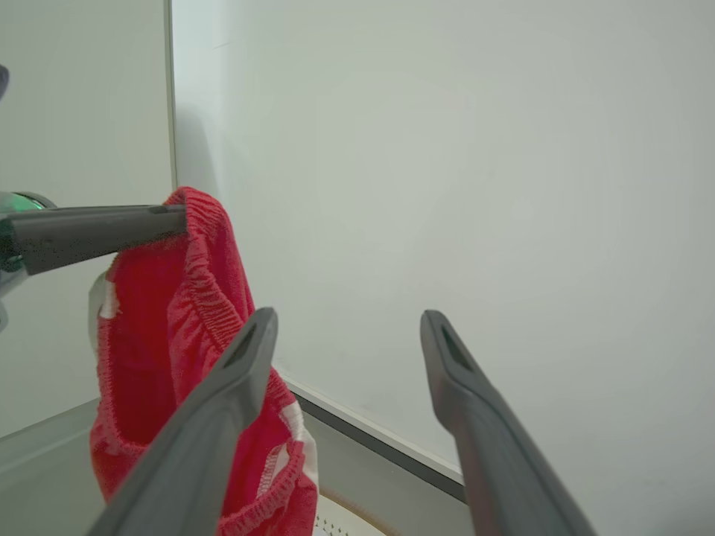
Prompt: The surface at (x=678, y=273) — depth, in m? A rough figure will do. Answer in a sentence.
Response: It's about 0.44 meters away.

Prompt: the surface at (x=202, y=224) further from lens than the surface at (x=331, y=169)
Response: No.

Prompt: What's the difference between how far the surface at (x=153, y=45) is and how far the surface at (x=364, y=55) is from the camera, in m? A rough figure will do. Answer in a sentence.
Response: The gap is 0.18 meters.

Prompt: Which object, the surface at (x=103, y=105) or the surface at (x=567, y=363), has more distance to the camera? Answer in a sentence.
Response: It's the surface at (x=103, y=105).

Prompt: Measure how far the surface at (x=103, y=105) and the surface at (x=331, y=169) are from each other. Give it in m. A rough figure will do. Answer in a sentence.
Response: I get 0.50 meters.

Prompt: Distance of the surface at (x=678, y=273) relative to the surface at (x=364, y=55), in m? A rough figure will do. Tell me briefly.
Response: Around 0.58 meters, point to point.

